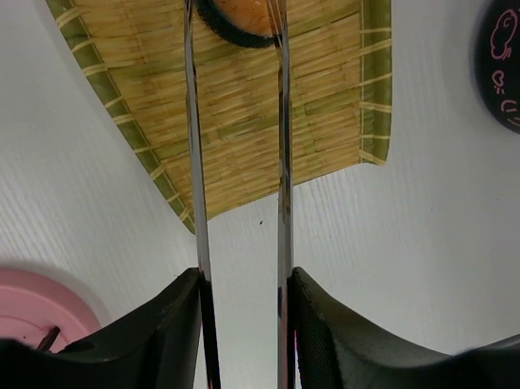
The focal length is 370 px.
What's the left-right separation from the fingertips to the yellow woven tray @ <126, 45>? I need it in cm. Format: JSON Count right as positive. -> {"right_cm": -6.2}
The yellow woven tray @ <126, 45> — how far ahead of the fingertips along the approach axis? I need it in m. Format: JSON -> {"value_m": 0.113}
